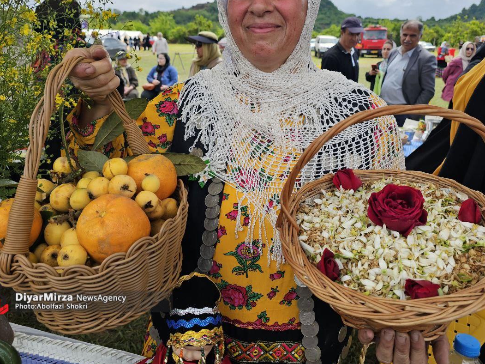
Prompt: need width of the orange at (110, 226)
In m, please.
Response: 0.082

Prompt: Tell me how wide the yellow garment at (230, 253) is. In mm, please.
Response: 549

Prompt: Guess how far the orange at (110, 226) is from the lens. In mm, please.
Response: 503

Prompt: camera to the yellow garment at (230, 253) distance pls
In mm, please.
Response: 734

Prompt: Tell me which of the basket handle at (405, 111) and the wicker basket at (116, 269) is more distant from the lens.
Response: basket handle

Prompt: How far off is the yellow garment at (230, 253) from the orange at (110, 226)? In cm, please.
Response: 27.7

